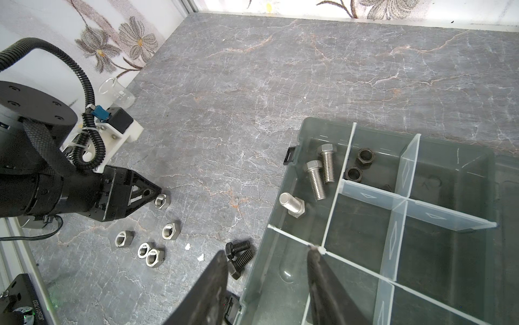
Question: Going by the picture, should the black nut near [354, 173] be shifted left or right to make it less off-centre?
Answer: left

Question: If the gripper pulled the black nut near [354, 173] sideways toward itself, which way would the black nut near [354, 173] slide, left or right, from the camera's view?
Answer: left

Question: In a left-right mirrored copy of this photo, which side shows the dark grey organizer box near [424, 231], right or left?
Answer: left

